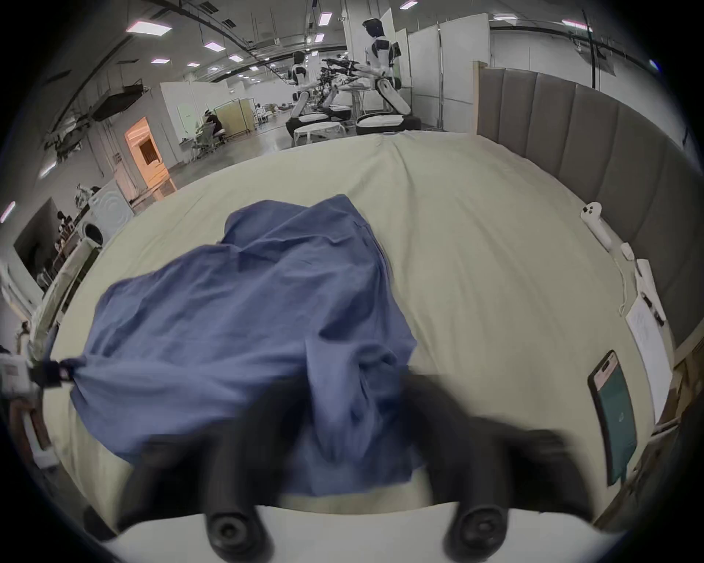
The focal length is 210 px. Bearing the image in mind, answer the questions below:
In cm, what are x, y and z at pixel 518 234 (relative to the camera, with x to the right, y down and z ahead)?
(25.2, -7.2, 24.6)

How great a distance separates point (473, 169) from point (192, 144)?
7579 millimetres

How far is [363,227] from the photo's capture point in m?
0.253

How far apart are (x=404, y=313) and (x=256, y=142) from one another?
5373 millimetres

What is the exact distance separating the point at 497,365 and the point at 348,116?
508.5 cm

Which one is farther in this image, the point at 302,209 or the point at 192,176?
the point at 192,176

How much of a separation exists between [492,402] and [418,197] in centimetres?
31.0

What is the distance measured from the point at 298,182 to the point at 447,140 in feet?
1.918

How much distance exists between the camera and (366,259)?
0.718 ft

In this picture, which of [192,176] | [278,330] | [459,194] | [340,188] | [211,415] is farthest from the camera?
[192,176]

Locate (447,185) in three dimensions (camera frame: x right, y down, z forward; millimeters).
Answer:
(183, -186, 348)

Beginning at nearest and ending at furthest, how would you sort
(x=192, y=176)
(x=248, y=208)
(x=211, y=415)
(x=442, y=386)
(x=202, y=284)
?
(x=211, y=415) < (x=442, y=386) < (x=202, y=284) < (x=248, y=208) < (x=192, y=176)

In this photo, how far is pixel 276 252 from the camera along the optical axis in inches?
9.41

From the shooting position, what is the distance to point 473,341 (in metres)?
0.164

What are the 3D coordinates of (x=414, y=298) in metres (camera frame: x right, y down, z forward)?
(0.062, 0.017, 0.201)

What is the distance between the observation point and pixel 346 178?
1.313 feet

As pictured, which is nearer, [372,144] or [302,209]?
[302,209]

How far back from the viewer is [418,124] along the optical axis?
1816 mm

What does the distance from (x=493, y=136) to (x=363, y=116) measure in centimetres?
194.5

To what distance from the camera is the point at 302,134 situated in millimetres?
1096

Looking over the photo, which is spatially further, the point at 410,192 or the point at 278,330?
the point at 410,192

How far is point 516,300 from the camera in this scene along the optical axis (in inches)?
7.16

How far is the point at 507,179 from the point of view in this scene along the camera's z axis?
0.370 meters
